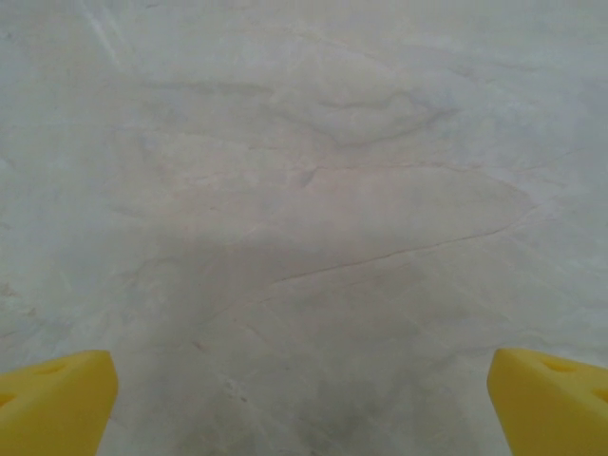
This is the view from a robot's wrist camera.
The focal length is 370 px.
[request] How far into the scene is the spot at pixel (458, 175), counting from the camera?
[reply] 17.1 cm.
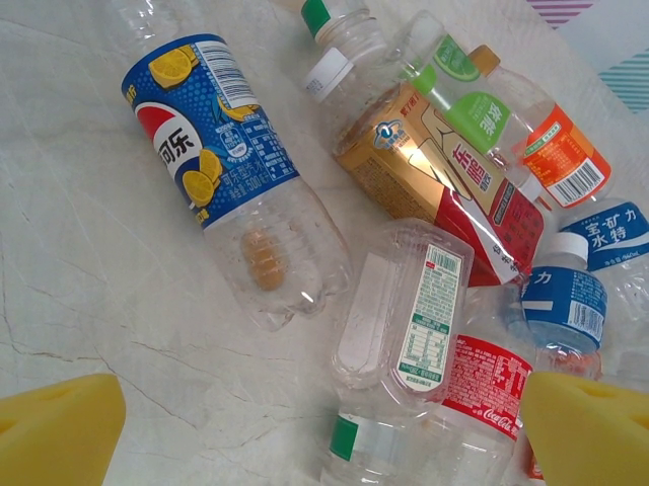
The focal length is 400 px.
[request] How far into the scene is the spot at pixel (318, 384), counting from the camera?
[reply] 24.2 cm.
